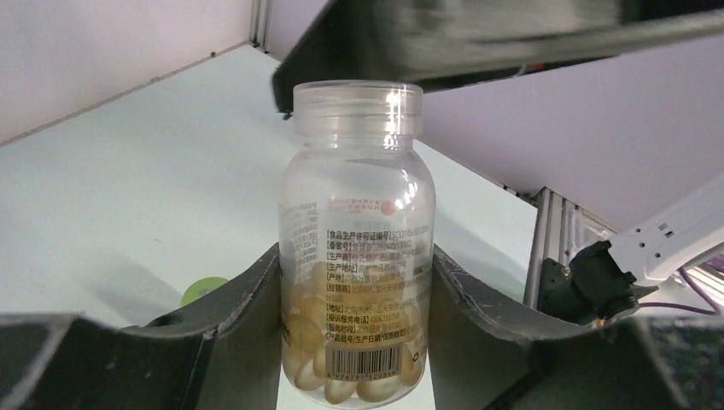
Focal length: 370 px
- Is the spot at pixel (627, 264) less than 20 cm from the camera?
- no
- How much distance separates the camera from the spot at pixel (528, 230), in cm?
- 68.2 cm
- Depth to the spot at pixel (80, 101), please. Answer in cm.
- 53.7 cm
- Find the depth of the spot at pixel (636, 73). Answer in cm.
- 60.1 cm
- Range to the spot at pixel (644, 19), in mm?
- 81 mm
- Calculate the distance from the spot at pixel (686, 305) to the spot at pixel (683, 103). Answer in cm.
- 36.1 cm
